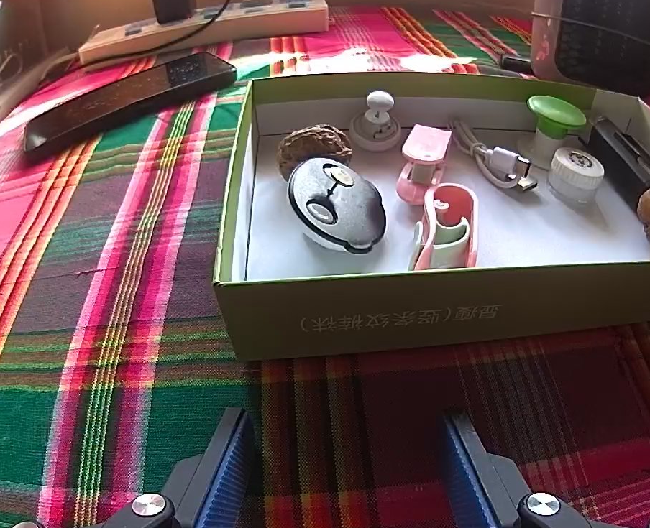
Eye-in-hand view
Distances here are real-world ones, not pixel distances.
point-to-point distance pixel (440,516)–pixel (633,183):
0.190 metres
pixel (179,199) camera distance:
0.204 metres
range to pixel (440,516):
0.102 metres
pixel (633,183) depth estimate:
0.186 metres
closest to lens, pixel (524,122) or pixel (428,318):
pixel (428,318)
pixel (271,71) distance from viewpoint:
0.308 metres
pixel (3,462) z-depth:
0.112 metres
